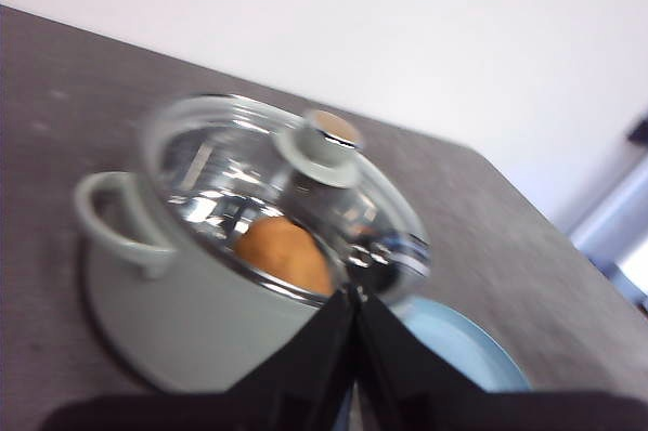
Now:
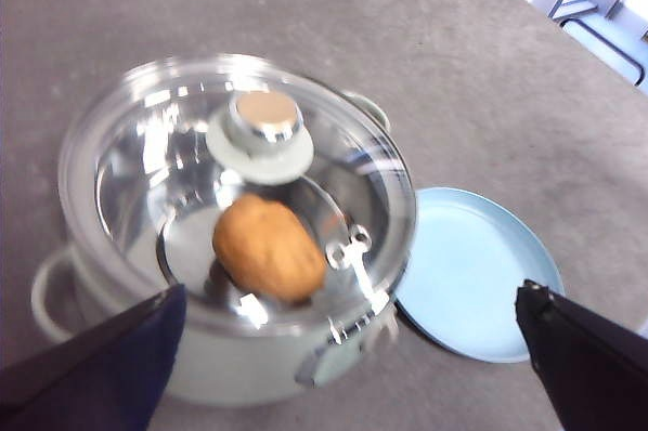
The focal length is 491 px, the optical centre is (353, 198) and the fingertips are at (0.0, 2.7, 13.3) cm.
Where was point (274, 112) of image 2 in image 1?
[341, 132]
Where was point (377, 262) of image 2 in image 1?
[385, 295]
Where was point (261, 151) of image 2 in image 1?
[321, 154]
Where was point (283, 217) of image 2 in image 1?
[307, 240]
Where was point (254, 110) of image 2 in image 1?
[327, 125]
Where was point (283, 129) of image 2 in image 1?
[345, 141]
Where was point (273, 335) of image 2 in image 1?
[286, 294]
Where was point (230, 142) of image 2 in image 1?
[296, 147]
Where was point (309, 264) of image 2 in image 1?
[318, 284]
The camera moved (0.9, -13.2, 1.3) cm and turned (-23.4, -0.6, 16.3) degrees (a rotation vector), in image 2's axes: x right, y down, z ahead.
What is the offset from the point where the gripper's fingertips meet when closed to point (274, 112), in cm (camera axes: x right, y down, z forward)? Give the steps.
Same point in image 1: (341, 132)
Lens distortion: small
Without the rotation = (341, 132) rotated by (23.4, 0.6, -16.3) degrees = (292, -88)
Parallax in y = -88 − 112 = -200 px
Pixels from centre = -88 − 198 = -286 px
Depth = (focal length × move down − pixels from centre × move ahead) / parallax = (491 × (-13.2) − (-286) × 1.3) / (-200) = (-6481.2 − (-371.8)) / (-200) = -6109.4 / (-200) = 30.5 cm
Right of the camera = (x − centre x) × depth / focal length = (274 − 353) × 30.5 / 491 = -4.9 cm
Down from the camera = (y − centre y) × depth / focal length = (112 − 198) × 30.5 / 491 = -5.3 cm
From the fingertips = (right, down, depth) − fingertips = (-4.9, -5.3, 30.5) − (0.0, 2.7, 13.3) = (-4.9, -8.0, 17.2) cm
Between the fingers? no
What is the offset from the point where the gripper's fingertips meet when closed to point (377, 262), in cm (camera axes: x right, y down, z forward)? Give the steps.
Same point in image 1: (385, 295)
Lens distortion: small
Without the rotation = (385, 295) rotated by (23.4, 0.6, -16.3) degrees = (388, 80)
Parallax in y = 80 − 262 = -182 px
Pixels from centre = 80 − 198 = -118 px
Depth = (focal length × move down − pixels from centre × move ahead) / parallax = (491 × (-13.2) − (-118) × 1.3) / (-182) = (-6481.2 − (-153.4)) / (-182) = -6327.8 / (-182) = 34.8 cm
Right of the camera = (x − centre x) × depth / focal length = (377 − 353) × 34.8 / 491 = 1.7 cm
Down from the camera = (y − centre y) × depth / focal length = (262 − 198) × 34.8 / 491 = 4.5 cm
From the fingertips = (right, down, depth) − fingertips = (1.7, 4.5, 34.8) − (0.0, 2.7, 13.3) = (1.7, 1.8, 21.5) cm
Between the fingers? no
